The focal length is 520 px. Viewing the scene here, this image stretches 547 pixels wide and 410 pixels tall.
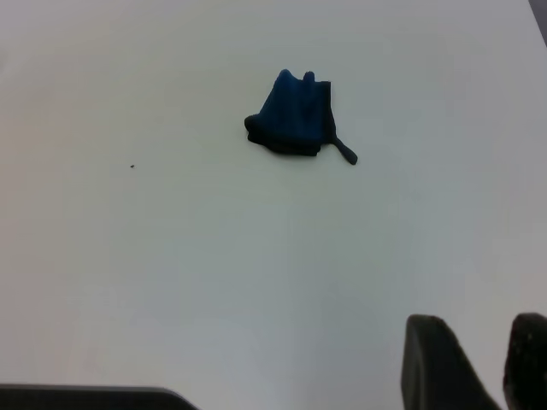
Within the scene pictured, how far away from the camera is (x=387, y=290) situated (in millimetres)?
501

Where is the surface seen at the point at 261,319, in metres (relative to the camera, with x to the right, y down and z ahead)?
(-0.007, 0.103, 0.488)

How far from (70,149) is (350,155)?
319 millimetres

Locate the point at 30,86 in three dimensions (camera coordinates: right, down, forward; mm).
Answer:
(-295, -152, 649)

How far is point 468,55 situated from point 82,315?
0.553 m

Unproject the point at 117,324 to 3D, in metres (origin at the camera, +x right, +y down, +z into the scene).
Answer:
(-0.141, 0.107, 0.487)

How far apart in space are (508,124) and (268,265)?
1.087 feet

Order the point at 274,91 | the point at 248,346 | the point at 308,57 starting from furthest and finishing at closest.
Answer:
1. the point at 308,57
2. the point at 274,91
3. the point at 248,346

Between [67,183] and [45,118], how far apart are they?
104 millimetres

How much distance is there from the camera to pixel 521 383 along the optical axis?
12.2 cm

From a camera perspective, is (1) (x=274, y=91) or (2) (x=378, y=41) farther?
(2) (x=378, y=41)

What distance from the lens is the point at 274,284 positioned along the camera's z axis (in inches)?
19.92

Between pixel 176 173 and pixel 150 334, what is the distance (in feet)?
0.598

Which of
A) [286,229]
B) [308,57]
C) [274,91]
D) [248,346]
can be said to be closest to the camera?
[248,346]

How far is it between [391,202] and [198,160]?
21.8 centimetres

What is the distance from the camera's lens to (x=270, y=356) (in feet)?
1.539

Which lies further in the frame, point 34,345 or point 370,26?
point 370,26

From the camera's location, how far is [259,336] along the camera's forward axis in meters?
0.479

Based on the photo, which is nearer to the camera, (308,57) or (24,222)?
(24,222)

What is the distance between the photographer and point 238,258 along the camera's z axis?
0.521 metres

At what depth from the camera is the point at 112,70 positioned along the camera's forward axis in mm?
661

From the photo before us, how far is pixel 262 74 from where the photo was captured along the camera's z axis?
0.656 m

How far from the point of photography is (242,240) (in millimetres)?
532
